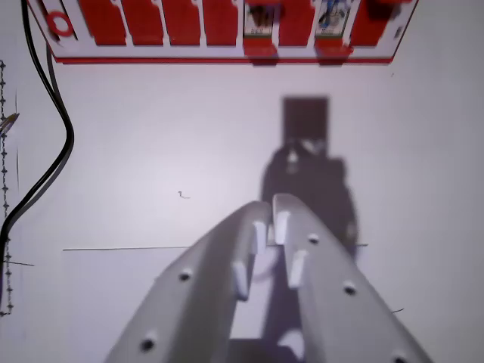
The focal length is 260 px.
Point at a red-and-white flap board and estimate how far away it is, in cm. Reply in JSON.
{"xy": [219, 30], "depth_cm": 22.3}
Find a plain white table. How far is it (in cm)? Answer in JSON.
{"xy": [151, 151], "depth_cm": 25.0}
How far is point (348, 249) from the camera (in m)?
0.263
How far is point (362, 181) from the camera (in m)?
0.261
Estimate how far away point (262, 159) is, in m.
0.255
